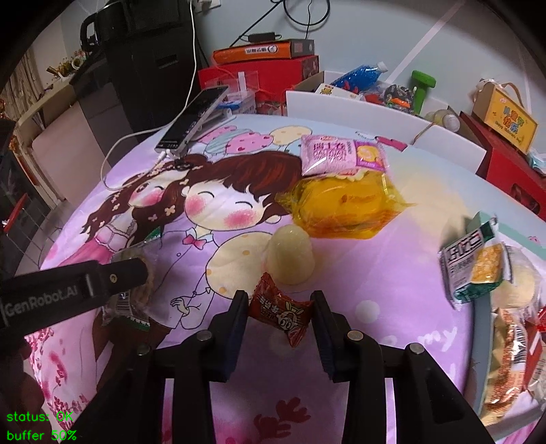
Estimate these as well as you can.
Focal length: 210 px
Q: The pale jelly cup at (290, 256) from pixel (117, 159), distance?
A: ~73.9 centimetres
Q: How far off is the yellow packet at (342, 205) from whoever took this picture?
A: ~15.0 centimetres
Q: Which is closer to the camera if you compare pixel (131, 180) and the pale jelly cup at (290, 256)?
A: the pale jelly cup at (290, 256)
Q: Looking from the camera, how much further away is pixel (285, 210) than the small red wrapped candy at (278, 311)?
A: ~8.4 centimetres
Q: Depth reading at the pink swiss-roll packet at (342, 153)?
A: ~19.8 centimetres
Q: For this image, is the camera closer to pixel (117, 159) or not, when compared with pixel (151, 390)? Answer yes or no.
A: no
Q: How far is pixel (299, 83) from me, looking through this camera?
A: ~39.3 centimetres
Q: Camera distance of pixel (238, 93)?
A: ~43.1 centimetres
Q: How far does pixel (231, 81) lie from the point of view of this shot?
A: ~42.6 centimetres
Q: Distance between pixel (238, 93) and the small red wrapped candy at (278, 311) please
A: ~53.1 centimetres
